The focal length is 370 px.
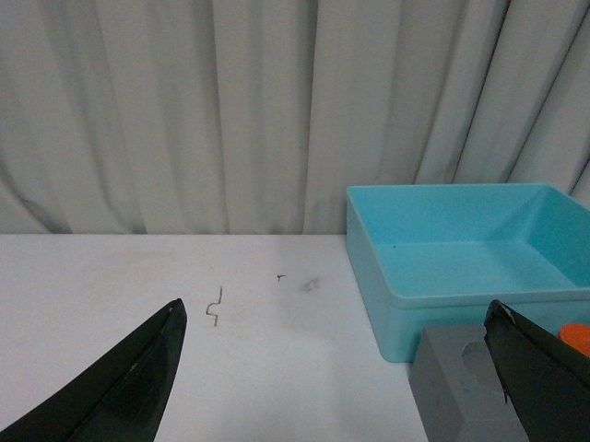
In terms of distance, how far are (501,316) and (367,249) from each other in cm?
33.2

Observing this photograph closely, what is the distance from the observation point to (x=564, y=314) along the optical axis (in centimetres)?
36.6

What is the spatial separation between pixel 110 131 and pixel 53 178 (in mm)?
118

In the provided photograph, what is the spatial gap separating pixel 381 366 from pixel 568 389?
13.54 inches

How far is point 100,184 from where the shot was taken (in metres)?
0.547

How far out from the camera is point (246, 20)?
1.382ft

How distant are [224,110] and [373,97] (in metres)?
0.196

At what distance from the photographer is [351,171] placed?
0.540 meters

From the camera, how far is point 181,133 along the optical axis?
50.4 cm

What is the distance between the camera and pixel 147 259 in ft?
1.817

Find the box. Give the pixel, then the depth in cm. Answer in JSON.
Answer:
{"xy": [397, 305], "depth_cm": 34.2}

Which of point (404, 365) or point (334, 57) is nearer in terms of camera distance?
point (404, 365)

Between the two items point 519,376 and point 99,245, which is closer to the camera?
point 519,376

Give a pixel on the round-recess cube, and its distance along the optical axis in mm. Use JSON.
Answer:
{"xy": [460, 391], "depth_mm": 278}

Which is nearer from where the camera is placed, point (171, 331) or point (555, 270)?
point (171, 331)

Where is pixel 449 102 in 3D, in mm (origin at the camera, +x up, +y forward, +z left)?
(164, 484, -205)

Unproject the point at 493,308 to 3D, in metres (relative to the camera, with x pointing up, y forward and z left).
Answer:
(-0.022, 0.097, -0.053)

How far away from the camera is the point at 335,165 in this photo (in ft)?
1.737

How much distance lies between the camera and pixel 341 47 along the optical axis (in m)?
0.437
